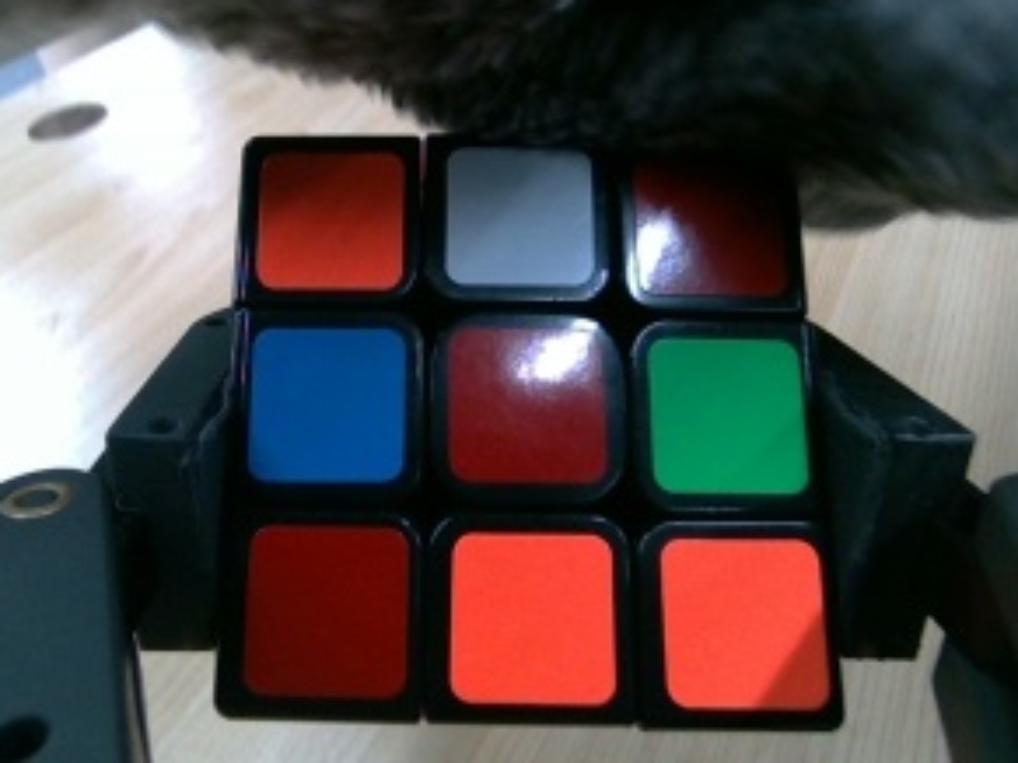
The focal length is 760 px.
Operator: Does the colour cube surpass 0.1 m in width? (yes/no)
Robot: no
